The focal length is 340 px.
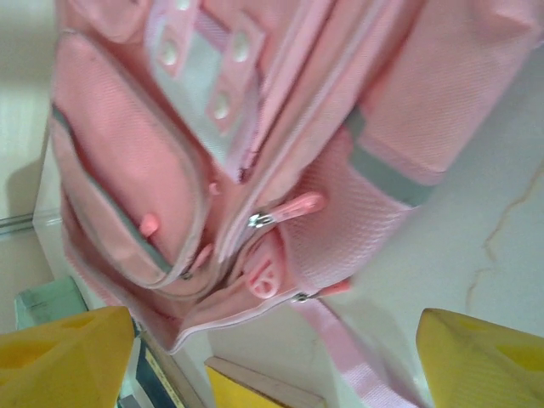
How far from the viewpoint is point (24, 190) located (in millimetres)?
723

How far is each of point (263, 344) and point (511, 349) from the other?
0.24 metres

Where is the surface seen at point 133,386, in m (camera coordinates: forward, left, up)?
(0.531, 0.220, -0.292)

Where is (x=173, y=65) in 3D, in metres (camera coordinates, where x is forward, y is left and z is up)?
(0.200, 0.058, 0.083)

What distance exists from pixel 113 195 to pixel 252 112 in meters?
0.17

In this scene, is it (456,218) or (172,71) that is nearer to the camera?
(456,218)

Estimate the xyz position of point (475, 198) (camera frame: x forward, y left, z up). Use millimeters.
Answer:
(152, -94, 3)

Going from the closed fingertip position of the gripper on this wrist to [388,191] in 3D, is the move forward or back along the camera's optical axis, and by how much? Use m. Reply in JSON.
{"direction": "forward", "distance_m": 0.031}

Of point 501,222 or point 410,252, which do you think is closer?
point 501,222

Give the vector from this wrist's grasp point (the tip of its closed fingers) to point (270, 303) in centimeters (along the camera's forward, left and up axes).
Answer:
(10.4, 0.1, -2.5)

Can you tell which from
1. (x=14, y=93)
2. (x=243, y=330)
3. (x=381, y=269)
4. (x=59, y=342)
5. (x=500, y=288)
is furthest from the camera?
(x=14, y=93)

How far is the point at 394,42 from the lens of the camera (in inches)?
4.71

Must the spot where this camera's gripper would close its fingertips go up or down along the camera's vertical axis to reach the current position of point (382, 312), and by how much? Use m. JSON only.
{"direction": "down", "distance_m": 0.031}

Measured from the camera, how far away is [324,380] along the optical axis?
246 mm

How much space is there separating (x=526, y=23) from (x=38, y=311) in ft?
2.43

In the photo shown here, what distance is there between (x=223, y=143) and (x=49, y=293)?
0.62 meters

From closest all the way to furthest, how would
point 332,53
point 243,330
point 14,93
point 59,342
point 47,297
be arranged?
point 59,342 < point 332,53 < point 243,330 < point 14,93 < point 47,297

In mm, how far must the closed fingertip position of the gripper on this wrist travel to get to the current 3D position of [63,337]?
52

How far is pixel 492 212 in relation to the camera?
0.15m

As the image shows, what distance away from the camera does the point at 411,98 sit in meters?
0.11

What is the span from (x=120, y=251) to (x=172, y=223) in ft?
0.26

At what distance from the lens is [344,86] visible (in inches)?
5.22

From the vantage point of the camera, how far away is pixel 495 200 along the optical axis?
14.7 centimetres

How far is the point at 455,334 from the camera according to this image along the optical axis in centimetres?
7.6

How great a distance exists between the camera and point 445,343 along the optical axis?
0.08 m

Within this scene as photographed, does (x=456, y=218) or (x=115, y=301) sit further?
(x=115, y=301)
